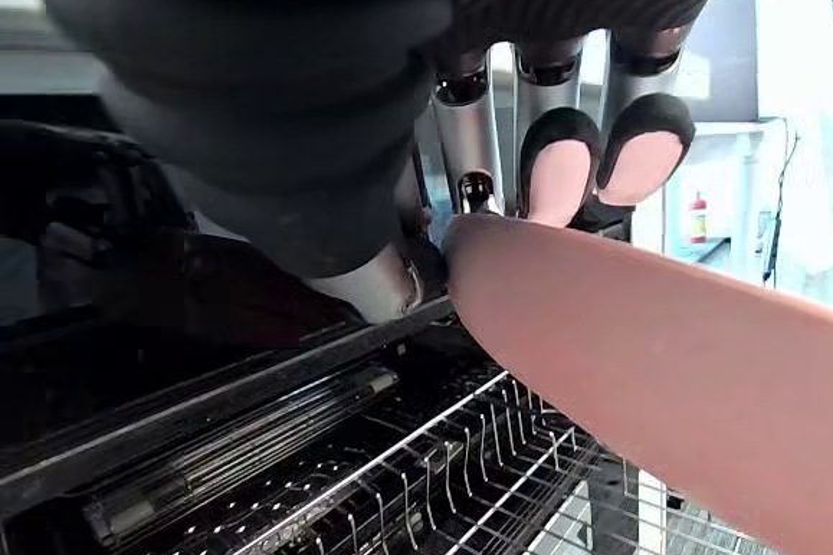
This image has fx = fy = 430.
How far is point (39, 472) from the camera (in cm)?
13.7
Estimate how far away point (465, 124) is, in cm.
10.5
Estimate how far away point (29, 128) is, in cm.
15.3
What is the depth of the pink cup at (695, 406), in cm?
6.3
